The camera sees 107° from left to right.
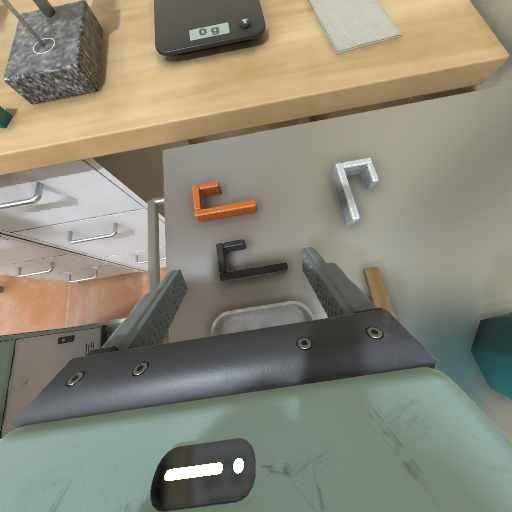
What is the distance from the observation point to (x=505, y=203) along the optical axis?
20.4 centimetres

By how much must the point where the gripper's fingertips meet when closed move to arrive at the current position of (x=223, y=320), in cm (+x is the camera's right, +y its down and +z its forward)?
(-2.2, 5.5, 3.9)

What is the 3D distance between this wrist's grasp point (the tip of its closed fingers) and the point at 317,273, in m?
0.062

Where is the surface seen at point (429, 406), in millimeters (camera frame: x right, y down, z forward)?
(35, 30, 38)

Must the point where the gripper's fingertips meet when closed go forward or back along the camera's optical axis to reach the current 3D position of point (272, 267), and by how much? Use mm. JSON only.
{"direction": "forward", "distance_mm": 35}

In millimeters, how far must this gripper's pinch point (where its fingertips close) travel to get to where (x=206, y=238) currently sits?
87

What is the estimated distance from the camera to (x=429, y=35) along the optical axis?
0.896ft

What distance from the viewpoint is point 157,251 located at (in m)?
0.292

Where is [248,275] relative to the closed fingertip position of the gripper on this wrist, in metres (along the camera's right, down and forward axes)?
(0.003, 0.008, 0.035)

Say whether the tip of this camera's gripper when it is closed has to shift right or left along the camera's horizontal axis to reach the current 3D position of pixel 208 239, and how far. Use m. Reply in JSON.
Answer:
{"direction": "left", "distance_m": 0.044}

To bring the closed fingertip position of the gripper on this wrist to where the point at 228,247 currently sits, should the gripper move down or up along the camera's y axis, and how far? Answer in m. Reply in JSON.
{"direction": "up", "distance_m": 0.020}

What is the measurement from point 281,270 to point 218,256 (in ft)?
0.216

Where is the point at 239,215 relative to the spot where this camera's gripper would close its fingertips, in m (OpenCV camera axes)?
(-0.009, -0.059, 0.068)

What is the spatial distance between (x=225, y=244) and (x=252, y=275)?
43 mm

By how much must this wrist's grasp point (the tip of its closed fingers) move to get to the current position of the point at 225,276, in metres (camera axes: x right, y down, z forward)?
(-0.020, 0.010, 0.036)

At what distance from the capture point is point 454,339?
0.176 metres

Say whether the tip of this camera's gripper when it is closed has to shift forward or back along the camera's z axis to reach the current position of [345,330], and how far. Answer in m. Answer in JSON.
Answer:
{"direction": "back", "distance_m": 0.094}

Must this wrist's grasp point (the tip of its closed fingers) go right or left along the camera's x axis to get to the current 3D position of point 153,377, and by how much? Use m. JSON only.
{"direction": "left", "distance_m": 0.019}

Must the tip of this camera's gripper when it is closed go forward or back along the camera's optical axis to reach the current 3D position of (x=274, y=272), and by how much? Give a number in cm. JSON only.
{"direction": "forward", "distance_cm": 3.8}

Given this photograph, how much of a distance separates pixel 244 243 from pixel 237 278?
37 millimetres
